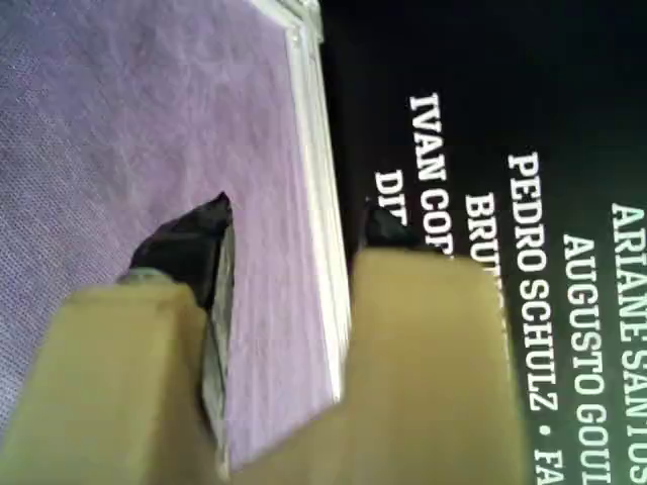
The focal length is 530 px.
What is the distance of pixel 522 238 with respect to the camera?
0.50 meters

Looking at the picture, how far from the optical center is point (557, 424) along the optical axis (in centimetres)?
52.6

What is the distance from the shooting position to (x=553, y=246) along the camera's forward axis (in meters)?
0.49

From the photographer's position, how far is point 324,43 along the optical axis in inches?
19.63

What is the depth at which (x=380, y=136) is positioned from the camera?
1.652 ft

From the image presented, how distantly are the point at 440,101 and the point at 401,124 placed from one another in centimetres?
3.9

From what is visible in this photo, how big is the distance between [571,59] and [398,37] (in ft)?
0.48

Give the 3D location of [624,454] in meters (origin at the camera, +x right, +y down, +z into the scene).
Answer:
(0.311, 0.196, 0.510)

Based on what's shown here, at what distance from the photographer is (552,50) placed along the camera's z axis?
17.70 inches

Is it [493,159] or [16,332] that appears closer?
[16,332]

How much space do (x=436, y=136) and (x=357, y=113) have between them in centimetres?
7.7

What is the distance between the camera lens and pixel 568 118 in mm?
462

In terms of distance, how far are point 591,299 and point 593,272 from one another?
2.6 centimetres

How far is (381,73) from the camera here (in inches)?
19.24

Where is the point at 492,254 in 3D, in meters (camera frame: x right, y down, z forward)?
(0.183, 0.003, 0.509)

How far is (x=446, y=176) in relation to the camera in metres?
0.50

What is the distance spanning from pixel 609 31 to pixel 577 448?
1.268 ft

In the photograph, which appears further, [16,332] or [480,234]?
[480,234]

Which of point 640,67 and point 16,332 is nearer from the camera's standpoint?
point 16,332

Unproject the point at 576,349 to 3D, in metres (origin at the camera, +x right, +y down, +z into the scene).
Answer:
(0.264, 0.094, 0.509)

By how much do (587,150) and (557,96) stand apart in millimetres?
54
